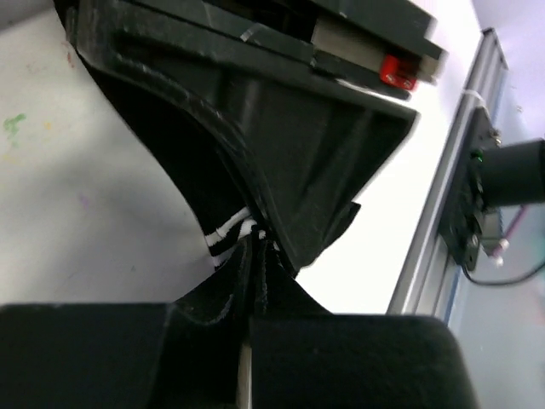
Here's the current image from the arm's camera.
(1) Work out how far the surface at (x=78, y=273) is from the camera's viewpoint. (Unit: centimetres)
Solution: Roughly 11.0 cm.
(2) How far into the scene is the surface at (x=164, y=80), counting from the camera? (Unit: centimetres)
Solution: Roughly 7.3 cm.
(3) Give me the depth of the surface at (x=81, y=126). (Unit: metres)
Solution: Roughly 0.115 m.
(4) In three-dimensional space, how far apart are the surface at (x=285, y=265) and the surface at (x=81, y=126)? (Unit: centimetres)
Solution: Roughly 9.3 cm.
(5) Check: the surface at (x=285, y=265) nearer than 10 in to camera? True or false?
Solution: True.
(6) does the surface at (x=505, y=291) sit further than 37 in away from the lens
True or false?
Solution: False.
